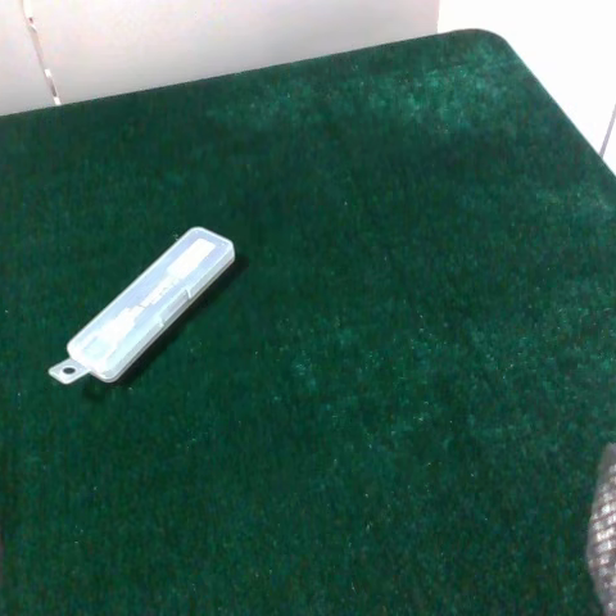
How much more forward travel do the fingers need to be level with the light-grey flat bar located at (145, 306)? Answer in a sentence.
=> Along the gripper's pointing direction, the light-grey flat bar located at (145, 306) lies ahead of the fingertips by 35.2 centimeters.
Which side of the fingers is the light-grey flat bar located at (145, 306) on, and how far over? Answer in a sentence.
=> With respect to the gripper tips, the lateral displacement of the light-grey flat bar located at (145, 306) is 7.1 centimeters to the left.
